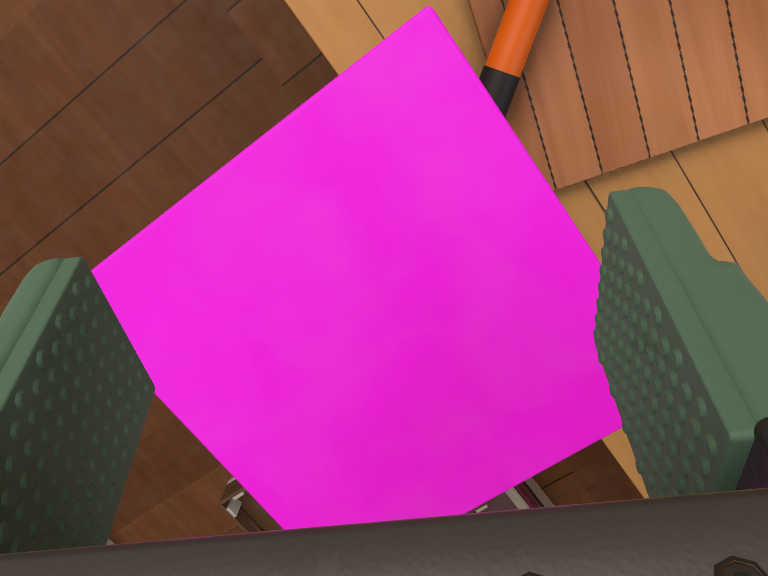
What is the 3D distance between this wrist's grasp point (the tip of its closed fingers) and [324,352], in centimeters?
17.1

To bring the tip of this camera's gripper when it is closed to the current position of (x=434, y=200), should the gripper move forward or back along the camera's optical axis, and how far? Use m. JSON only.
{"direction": "forward", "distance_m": 0.141}

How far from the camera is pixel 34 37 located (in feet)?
4.616

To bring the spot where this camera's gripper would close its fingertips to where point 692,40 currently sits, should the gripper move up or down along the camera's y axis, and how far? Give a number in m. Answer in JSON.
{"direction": "up", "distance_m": 0.245}

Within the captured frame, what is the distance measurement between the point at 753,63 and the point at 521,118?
230 millimetres

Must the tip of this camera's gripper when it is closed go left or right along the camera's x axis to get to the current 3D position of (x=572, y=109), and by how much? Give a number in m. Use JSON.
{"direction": "right", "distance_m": 0.198}

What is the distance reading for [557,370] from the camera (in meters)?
0.297

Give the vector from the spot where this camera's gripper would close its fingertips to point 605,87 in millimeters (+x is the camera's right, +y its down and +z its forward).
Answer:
(229, -205, 541)

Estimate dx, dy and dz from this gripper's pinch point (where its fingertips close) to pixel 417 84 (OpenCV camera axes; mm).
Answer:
(19, -81, 125)

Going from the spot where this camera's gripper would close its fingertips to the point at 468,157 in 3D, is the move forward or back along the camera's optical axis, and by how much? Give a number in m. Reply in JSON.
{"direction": "forward", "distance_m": 0.134}

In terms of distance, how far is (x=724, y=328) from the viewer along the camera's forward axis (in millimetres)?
87

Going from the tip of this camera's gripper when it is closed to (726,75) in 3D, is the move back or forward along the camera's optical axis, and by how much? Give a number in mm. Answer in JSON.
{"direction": "forward", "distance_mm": 531}

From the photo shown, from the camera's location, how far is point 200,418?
0.314 meters

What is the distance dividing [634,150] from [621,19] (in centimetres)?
13.0

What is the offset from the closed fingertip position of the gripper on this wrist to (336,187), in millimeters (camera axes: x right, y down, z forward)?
(-14, -43, 141)

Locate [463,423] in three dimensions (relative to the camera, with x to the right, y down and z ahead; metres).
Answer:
(0.037, 0.063, 0.309)

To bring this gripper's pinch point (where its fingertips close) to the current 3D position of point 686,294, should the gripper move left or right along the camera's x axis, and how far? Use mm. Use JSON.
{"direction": "right", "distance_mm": 48}

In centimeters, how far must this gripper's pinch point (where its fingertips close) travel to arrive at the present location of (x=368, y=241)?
15.0

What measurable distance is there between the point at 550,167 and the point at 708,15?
203 mm

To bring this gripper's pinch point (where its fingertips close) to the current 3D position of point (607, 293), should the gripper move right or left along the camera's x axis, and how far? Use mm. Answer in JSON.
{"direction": "right", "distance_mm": 46}
